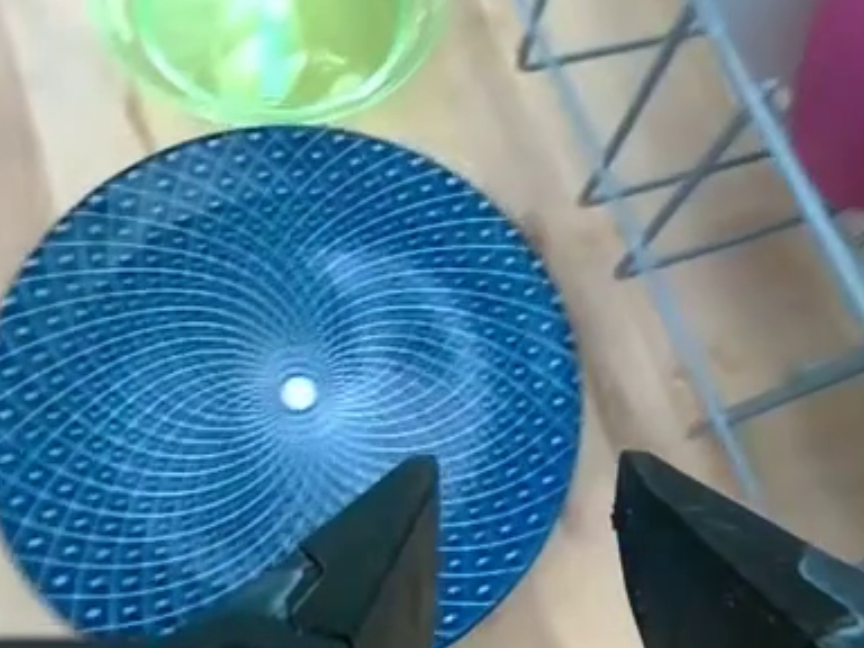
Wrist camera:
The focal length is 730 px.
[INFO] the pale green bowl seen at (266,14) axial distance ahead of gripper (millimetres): 278
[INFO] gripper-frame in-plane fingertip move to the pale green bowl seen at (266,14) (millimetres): left by 107, then up by 88
